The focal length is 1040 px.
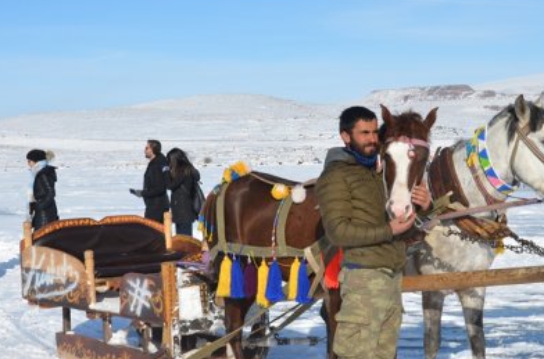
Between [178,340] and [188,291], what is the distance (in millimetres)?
363

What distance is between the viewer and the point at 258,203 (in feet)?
23.3

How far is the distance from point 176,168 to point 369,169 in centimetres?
808

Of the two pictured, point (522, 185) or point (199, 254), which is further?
point (199, 254)

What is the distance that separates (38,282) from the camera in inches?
349

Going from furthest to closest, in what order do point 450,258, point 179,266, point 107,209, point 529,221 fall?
point 107,209 > point 529,221 > point 179,266 > point 450,258

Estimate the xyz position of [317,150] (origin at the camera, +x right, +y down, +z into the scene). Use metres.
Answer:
(2.70, -1.74, 62.03)

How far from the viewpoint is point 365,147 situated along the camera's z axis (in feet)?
18.4

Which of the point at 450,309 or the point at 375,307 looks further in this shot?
the point at 450,309

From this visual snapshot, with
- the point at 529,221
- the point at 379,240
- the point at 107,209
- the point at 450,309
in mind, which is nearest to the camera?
the point at 379,240

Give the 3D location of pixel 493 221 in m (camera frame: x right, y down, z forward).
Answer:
(1.36, 0.25, 6.28)

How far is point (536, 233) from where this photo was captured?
18049 millimetres

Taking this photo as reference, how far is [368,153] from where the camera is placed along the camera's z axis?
563 centimetres

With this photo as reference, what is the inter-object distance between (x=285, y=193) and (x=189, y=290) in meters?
1.22

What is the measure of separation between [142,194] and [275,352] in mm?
4777

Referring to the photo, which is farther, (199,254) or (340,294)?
(199,254)

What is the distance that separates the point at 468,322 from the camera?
658cm

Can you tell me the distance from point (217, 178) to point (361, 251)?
96.3 ft

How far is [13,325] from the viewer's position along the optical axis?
1079 cm

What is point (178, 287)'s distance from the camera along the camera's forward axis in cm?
759

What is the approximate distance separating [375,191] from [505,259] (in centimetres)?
981

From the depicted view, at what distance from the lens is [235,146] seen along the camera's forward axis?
233 ft

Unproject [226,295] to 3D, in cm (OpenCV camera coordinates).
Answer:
(-31, 80, 712)
